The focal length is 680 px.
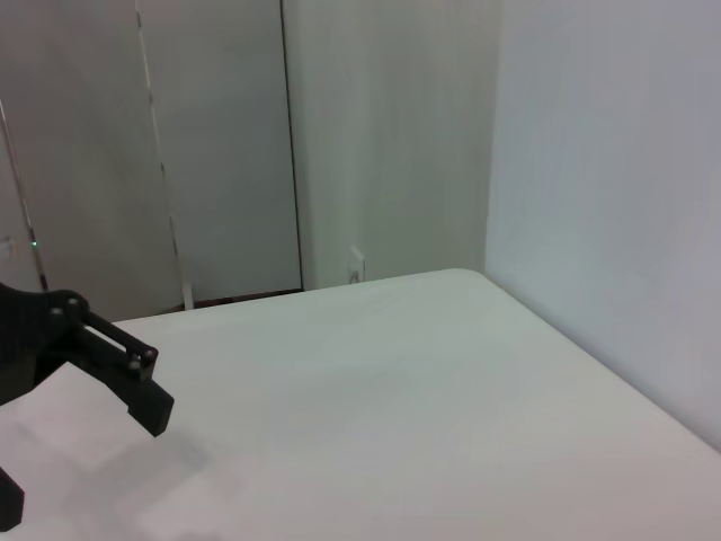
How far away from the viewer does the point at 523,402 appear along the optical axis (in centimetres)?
56.2

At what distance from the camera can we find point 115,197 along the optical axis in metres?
1.84

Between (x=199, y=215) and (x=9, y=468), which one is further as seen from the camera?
(x=199, y=215)

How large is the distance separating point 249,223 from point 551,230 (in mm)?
1373

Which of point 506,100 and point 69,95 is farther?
point 69,95

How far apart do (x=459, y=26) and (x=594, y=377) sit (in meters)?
0.44

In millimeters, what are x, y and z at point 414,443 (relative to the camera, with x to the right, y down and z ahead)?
(35, 129, 517)

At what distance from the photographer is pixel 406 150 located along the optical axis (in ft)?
3.37

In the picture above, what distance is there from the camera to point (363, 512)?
0.45m

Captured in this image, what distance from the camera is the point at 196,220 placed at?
1894 millimetres

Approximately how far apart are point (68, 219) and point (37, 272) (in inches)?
6.88

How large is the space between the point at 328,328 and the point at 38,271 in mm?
1469

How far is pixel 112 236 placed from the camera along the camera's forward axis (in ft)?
6.19

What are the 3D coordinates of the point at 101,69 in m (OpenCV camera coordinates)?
(-0.646, -0.493, 1.671)

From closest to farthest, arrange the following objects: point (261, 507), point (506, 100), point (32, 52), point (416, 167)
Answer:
point (261, 507)
point (506, 100)
point (416, 167)
point (32, 52)

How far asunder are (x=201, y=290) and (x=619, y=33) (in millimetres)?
1643

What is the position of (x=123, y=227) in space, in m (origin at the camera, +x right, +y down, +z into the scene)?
(-0.670, -0.124, 1.878)

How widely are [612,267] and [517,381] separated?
12.5cm

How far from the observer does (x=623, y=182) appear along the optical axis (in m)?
0.53

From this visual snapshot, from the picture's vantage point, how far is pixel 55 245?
1870 mm

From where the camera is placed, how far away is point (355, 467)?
1.617 feet

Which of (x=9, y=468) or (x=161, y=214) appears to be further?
(x=161, y=214)

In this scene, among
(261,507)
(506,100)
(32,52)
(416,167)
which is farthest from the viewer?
(32,52)
